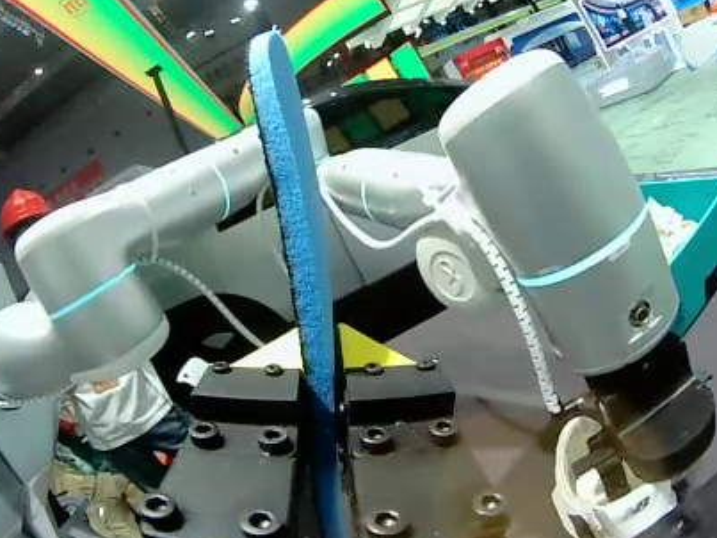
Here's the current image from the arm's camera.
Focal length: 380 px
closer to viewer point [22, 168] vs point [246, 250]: point [246, 250]
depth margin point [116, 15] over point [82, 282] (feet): 11.7
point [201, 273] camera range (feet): 8.6
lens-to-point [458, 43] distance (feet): 21.6
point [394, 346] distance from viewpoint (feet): 3.3
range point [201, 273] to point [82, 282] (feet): 8.1
